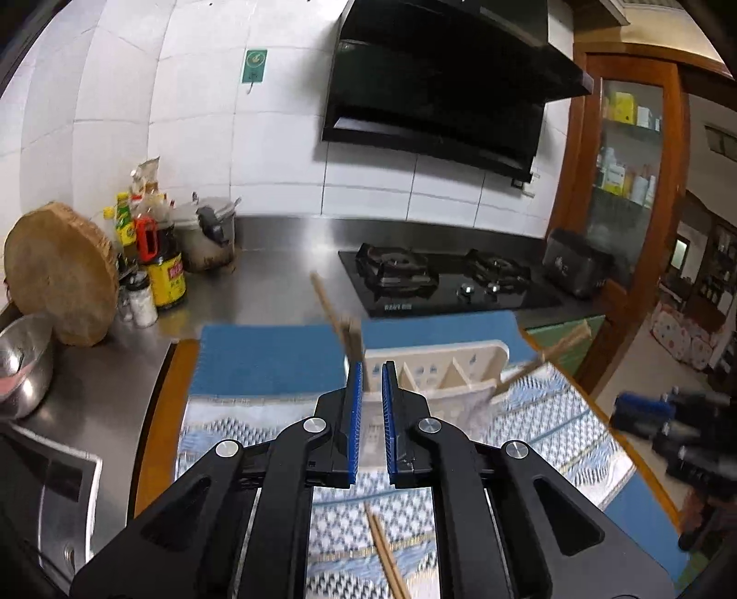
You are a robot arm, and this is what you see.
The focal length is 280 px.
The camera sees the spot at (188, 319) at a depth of 52.9 centimetres.
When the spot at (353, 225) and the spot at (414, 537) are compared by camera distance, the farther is the spot at (353, 225).
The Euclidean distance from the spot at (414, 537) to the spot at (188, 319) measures 58.2 centimetres.
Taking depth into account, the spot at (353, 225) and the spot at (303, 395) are 72.2 centimetres apart.
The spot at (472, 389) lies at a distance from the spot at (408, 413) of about 19.2 centimetres.
